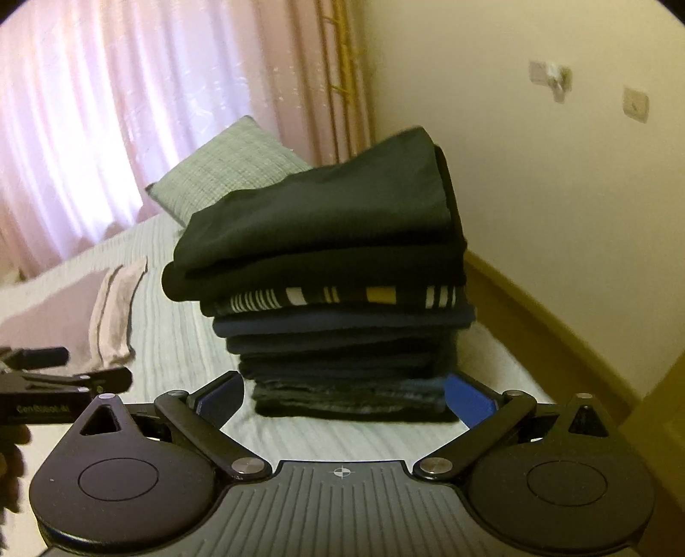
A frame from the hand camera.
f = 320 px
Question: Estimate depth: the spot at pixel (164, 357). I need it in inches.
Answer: Estimated at 25.7 in.

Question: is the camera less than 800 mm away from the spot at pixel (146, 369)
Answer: Yes.

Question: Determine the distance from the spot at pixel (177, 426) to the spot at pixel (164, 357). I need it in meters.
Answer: I'd say 0.684 m.

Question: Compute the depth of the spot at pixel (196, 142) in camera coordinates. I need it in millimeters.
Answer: It's 1545 mm away.

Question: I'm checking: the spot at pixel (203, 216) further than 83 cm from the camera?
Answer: No.

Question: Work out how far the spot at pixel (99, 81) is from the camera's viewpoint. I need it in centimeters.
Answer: Its depth is about 106.6 cm.

